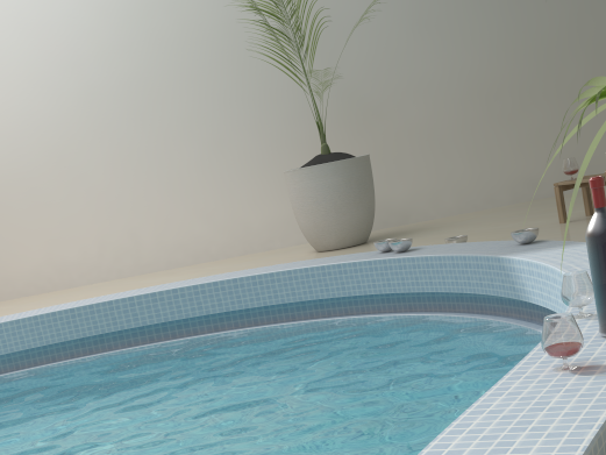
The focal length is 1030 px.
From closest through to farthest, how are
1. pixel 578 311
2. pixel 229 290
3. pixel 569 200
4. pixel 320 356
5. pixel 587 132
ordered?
pixel 578 311, pixel 320 356, pixel 229 290, pixel 569 200, pixel 587 132

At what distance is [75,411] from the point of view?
16.1 ft

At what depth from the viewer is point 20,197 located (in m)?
8.91

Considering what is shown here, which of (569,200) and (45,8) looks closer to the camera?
(569,200)

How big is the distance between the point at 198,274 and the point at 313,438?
443cm

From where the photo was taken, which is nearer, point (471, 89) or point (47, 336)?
point (47, 336)

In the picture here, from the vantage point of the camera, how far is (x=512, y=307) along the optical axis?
5.15 m

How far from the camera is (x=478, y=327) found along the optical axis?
5.05 metres

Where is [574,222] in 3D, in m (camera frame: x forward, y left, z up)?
(6.46, -1.68, 0.02)

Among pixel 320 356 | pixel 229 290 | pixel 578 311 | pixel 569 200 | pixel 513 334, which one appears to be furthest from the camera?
pixel 569 200

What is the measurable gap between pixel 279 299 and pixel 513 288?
1812 mm

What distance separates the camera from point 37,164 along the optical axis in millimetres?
8885

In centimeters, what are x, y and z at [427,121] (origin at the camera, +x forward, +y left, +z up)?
(867, -103, 87)

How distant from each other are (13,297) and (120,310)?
2.85 meters

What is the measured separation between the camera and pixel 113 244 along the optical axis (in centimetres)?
890

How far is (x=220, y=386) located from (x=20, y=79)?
4.91 m

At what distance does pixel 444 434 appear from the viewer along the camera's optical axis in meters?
2.20

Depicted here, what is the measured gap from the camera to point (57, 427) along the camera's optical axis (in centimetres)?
460

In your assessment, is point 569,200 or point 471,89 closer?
point 569,200

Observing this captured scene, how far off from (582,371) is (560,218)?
13.7 feet

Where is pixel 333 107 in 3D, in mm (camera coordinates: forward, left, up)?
(8706, -250, 990)

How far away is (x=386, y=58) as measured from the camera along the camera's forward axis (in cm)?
864

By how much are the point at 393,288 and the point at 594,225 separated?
10.0 ft
